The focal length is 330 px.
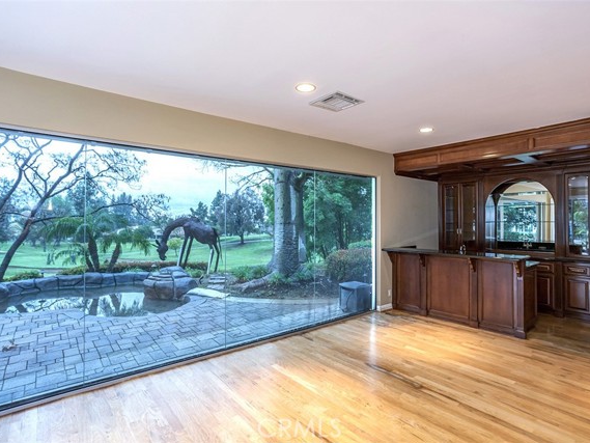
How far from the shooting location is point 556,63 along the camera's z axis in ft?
7.18

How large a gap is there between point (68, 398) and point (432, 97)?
3.96m

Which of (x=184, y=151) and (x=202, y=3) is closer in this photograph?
(x=202, y=3)

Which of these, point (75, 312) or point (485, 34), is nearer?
point (485, 34)

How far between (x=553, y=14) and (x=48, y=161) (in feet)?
11.9

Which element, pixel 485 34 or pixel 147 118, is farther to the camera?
pixel 147 118

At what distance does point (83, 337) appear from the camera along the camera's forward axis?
2.94m

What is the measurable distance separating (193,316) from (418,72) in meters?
3.18

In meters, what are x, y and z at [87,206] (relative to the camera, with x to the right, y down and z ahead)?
(-1.80, -0.13, 2.93)

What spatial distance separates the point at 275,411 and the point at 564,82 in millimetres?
3395

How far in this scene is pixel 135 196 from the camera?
3.16 metres

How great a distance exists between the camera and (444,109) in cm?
312

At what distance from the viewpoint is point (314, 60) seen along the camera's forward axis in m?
2.23

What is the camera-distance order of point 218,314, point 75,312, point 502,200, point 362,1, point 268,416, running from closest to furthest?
point 362,1 < point 268,416 < point 75,312 < point 218,314 < point 502,200

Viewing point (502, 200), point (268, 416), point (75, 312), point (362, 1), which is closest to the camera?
point (362, 1)

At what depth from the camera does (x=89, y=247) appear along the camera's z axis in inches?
116

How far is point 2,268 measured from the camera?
2.65 m

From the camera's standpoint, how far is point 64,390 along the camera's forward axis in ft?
9.12

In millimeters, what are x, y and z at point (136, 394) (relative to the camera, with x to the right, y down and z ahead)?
(-1306, 1432, 2763)

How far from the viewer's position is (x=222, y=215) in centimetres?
373

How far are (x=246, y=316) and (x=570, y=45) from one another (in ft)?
12.5

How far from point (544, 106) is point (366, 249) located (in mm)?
2936

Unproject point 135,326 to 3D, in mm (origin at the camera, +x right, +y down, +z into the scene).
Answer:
(-1539, 1014, 3236)
